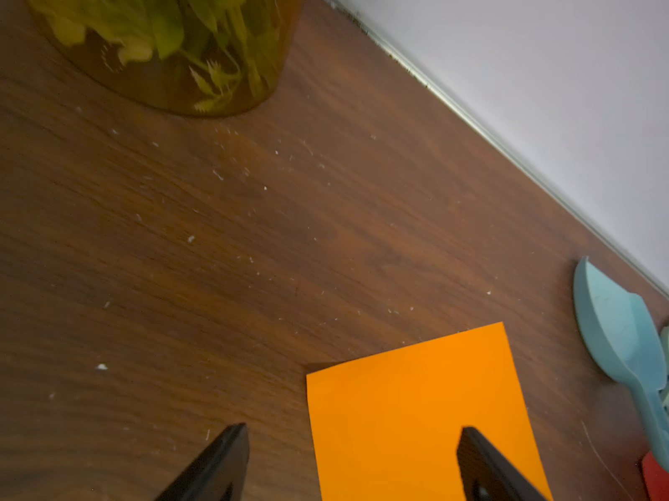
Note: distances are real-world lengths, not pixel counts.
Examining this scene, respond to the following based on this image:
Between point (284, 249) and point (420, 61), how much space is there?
0.263 m

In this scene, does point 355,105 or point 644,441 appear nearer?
point 355,105

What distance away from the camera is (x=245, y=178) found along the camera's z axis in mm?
190

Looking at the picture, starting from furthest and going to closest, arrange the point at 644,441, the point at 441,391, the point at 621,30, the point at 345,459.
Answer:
the point at 644,441
the point at 621,30
the point at 441,391
the point at 345,459

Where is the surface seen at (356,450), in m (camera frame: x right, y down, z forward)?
(0.013, 0.114, 0.163)

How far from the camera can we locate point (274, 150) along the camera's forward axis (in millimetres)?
206

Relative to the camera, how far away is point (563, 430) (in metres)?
0.241

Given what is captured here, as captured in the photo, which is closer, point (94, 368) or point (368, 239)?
point (94, 368)

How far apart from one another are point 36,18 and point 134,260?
0.421ft

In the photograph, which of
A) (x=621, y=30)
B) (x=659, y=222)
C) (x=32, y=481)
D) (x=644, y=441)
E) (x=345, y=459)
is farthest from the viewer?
(x=659, y=222)

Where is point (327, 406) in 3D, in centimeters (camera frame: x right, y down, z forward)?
(-0.4, 8.9, 16.4)

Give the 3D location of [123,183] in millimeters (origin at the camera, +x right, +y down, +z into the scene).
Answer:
(-113, -33, 161)

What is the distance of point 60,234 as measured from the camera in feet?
0.470

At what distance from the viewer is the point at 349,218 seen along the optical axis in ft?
0.708

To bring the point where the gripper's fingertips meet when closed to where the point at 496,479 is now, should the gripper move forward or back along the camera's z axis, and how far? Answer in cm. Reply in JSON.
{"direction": "back", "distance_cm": 2.9}

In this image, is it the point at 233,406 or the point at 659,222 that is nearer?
the point at 233,406

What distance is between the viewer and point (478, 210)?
11.22 inches

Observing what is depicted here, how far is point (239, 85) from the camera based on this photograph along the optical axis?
189 millimetres

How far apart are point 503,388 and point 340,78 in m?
0.289

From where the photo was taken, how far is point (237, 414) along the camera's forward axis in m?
0.146

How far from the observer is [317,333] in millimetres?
177

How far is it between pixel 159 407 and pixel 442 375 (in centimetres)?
18.2

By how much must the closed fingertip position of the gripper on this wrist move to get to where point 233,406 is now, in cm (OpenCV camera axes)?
(-5.8, 2.0, 5.5)

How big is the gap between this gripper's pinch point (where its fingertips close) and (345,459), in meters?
0.090

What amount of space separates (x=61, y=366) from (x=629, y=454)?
0.488 metres

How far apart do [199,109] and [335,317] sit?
14.9 centimetres

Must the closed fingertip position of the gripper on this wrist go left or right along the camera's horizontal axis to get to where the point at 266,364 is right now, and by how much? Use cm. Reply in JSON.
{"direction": "left", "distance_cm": 4.4}
